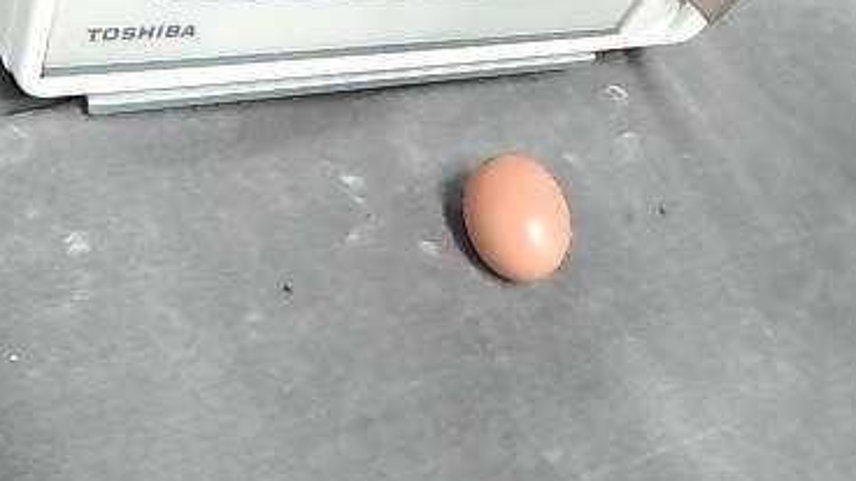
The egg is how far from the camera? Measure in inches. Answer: 18 inches
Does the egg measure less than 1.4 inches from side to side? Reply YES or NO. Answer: NO
